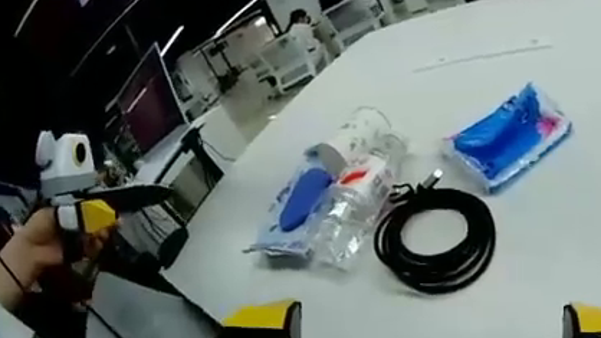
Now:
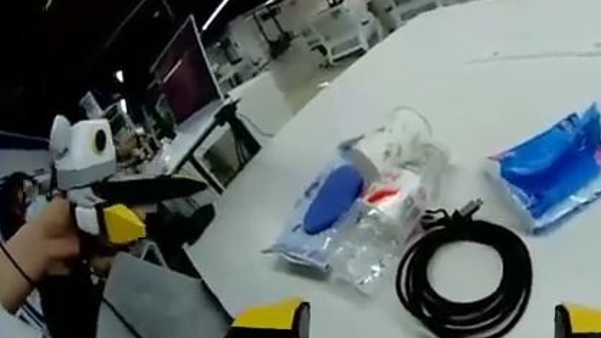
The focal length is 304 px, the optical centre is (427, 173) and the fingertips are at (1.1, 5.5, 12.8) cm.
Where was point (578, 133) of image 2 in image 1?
[518, 109]
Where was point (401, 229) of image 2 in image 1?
[373, 206]
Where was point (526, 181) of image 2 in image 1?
[479, 152]
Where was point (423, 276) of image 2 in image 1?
[398, 241]
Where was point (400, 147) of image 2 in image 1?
[364, 139]
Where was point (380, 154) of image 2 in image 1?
[346, 146]
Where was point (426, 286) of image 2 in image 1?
[401, 249]
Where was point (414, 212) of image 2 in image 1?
[383, 190]
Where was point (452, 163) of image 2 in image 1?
[411, 152]
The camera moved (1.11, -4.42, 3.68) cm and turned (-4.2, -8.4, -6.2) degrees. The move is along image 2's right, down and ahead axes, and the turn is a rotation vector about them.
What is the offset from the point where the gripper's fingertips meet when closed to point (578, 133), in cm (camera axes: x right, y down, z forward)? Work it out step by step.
Same point in image 1: (518, 109)
Lens distortion: noticeable, but triangulation still works here
Corrected for the turn = (518, 109) rotated by (4.2, 8.4, 6.2) degrees = (580, 94)
Parallax in y = 94 - 133 = -39 px
Pixels from centre = 94 - 173 = -79 px
Depth = (focal length * move down - pixels from centre * move ahead) / parallax = (304 * (-4.42) - (-79) * 3.68) / (-39) = (-1343.68 - (-290.72)) / (-39) = -1052.96 / (-39) = 27.0 cm
Right of the camera: about 14.9 cm
Down from the camera: about -4.0 cm
From the fingertips = (right, down, depth) - fingertips = (14.9, -4.0, 27.0) - (1.1, 5.5, 12.8) = (13.8, -9.5, 14.2) cm
Would closing now pinch that exact spot? no
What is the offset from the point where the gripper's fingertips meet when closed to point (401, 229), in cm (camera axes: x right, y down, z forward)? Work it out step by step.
Same point in image 1: (373, 206)
Lens distortion: small
Corrected for the turn = (373, 206) rotated by (4.2, 8.4, 6.2) degrees = (416, 180)
Parallax in y = 180 - 229 = -49 px
Pixels from centre = 180 - 173 = 7 px
Depth = (focal length * move down - pixels from centre * move ahead) / parallax = (304 * (-4.42) - 7 * 3.68) / (-49) = (-1343.68 - 25.76) / (-49) = -1369.44 / (-49) = 27.9 cm
Right of the camera = (x - centre x) * depth / focal length = (401 - 427) * 27.9 / 304 = -2.4 cm
Down from the camera = (y - centre y) * depth / focal length = (229 - 173) * 27.9 / 304 = 5.1 cm
From the fingertips = (right, down, depth) - fingertips = (-2.4, 5.1, 27.9) - (1.1, 5.5, 12.8) = (-3.5, -0.4, 15.1) cm
Would closing now pinch that exact spot? no
